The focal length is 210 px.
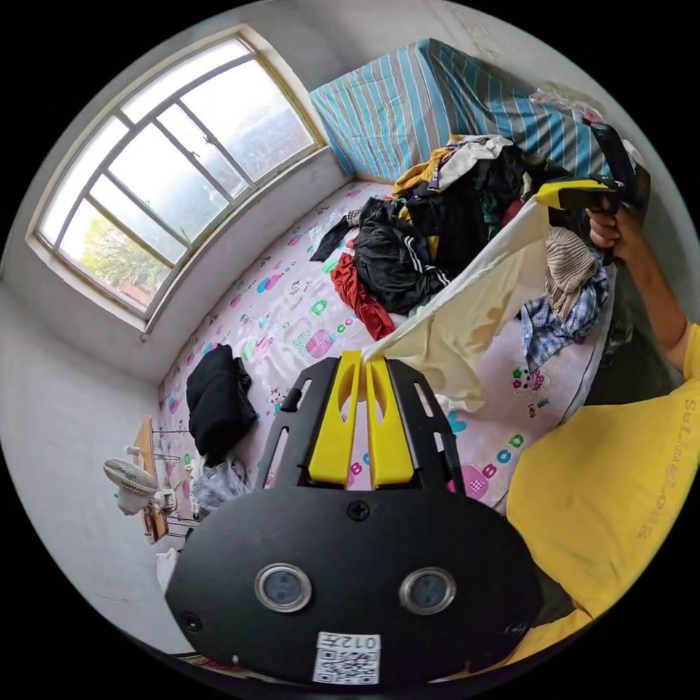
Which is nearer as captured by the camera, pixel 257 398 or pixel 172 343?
pixel 257 398

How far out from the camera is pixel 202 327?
1987 millimetres

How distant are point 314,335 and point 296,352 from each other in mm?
148

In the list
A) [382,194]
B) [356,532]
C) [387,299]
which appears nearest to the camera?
[356,532]

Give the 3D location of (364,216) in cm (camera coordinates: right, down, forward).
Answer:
(6.8, -88.4, 112.3)

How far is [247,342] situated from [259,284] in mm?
629

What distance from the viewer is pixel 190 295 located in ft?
5.932

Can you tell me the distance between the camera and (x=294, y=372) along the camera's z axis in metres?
1.135

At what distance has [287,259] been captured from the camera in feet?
5.552

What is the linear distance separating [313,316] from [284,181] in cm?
169.3

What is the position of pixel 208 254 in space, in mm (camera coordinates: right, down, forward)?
(-1531, -1075, 1687)

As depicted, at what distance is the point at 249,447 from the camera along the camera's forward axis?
3.411 feet

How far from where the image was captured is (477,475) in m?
0.604

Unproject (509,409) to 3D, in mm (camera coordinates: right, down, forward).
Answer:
(603, 203, 643)

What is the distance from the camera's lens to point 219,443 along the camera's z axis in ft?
3.364

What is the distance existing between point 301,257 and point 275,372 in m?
1.014

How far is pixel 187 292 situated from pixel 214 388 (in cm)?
146.1

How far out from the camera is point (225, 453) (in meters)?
1.037

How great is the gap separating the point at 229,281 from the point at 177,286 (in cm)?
60.6

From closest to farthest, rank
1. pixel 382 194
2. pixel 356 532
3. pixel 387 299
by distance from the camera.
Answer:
pixel 356 532
pixel 387 299
pixel 382 194

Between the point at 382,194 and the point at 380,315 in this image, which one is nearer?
the point at 380,315

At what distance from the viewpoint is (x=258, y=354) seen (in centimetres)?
133.7

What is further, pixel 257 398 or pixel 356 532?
pixel 257 398
